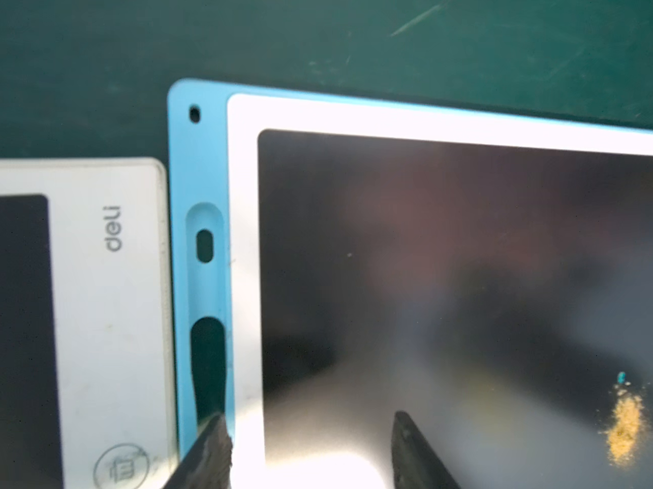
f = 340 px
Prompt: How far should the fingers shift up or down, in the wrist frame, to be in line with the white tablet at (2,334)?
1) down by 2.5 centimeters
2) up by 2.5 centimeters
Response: 2)

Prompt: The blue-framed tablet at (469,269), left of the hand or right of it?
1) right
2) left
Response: 1)

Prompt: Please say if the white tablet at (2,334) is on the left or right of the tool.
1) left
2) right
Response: 1)

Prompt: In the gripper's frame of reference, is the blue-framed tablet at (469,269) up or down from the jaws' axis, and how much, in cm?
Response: Up by 1.3 centimeters.

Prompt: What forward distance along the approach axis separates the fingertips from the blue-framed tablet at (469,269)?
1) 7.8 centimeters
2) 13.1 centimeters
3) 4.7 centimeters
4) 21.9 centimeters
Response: 3)

